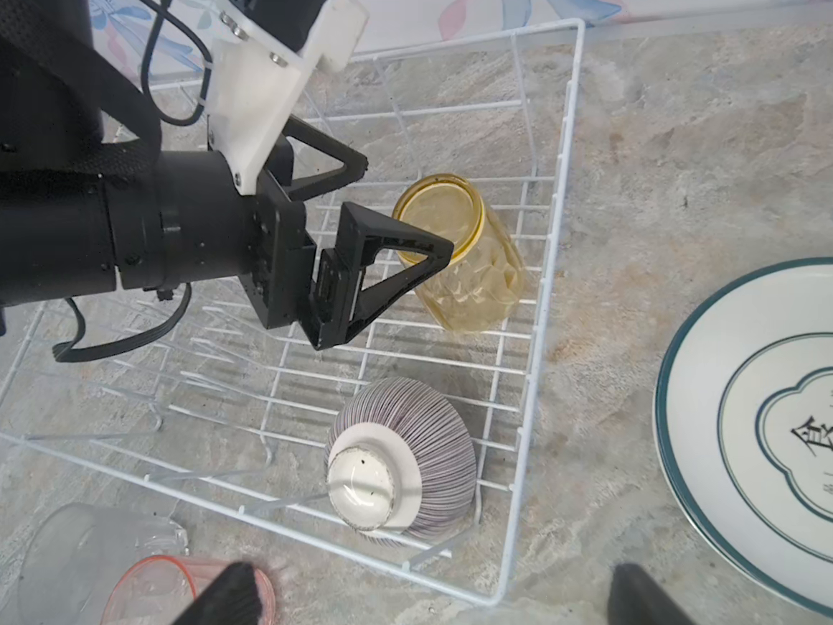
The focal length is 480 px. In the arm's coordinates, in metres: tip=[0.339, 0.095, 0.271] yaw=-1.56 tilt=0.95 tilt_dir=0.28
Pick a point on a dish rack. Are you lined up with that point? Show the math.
Dish rack: pixel (212, 408)
Going straight down, the gripper lands at: (565, 563)
Gap right in the picture ≈ -0.316 m
Gap up in the picture ≈ 0.127 m
Picture right, in the arm's axes = (cos(yaw), sin(yaw)) = (cos(-1.56), sin(-1.56)) = (0.011, -1.000)
Picture up, in the arm's axes = (-sin(yaw), cos(yaw)) = (1.000, 0.011)
Move = gap right × picture right + gap up × picture up = -0.316 × (0.011, -1.000) + 0.127 × (1.000, 0.011) = (0.124, 0.317) m
New position = tip + move = (0.339, 0.095) + (0.124, 0.317) = (0.463, 0.412) m
Length of the move = √(0.124² + 0.317²) = 0.340 m
Lined up (within 0.02 m)? 0.340 ≥ 0.02, so no
